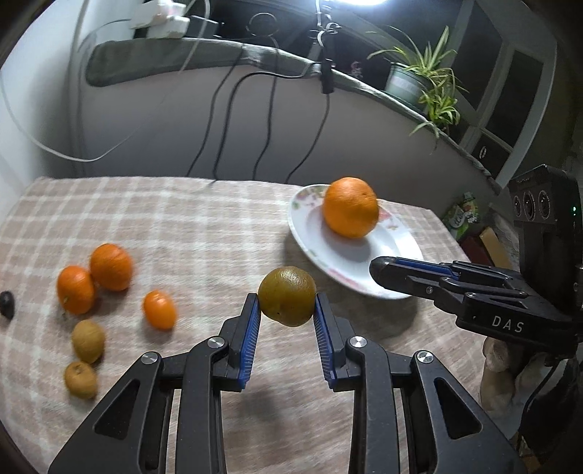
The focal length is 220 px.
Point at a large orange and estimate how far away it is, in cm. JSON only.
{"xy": [351, 206], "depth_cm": 22.9}
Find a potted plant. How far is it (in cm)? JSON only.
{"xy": [411, 79], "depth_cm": 38.8}
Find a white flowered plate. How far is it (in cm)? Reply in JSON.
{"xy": [345, 259], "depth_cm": 24.1}
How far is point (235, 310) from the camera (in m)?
0.167
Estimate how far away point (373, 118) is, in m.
0.407
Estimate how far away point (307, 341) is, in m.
0.165
